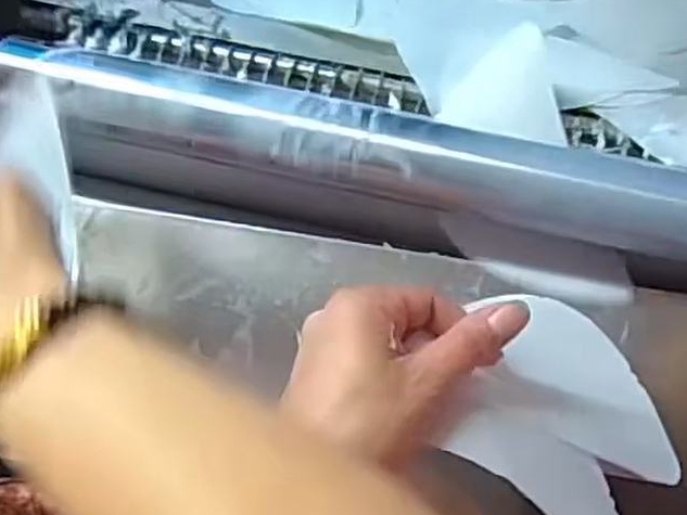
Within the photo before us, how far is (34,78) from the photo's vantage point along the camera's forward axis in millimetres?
397

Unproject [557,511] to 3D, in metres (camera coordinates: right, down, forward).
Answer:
(0.094, 0.112, 0.333)

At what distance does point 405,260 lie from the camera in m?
0.414

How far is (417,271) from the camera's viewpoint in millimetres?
413

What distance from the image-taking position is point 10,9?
50.0 centimetres

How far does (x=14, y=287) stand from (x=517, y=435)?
0.726ft

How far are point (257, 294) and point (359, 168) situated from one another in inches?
3.61

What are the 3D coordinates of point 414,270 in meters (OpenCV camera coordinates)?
(0.038, 0.008, 0.413)

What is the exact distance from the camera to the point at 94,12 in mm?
485

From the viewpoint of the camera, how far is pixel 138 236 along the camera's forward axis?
0.439 meters

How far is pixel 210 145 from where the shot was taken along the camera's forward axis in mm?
397

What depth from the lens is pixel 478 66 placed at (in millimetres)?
440

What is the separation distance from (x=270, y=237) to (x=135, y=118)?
0.090 metres

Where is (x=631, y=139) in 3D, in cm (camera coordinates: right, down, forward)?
(16.2, -6.5, 43.8)

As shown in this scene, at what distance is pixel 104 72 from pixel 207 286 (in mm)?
121

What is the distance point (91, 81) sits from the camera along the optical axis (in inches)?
15.65
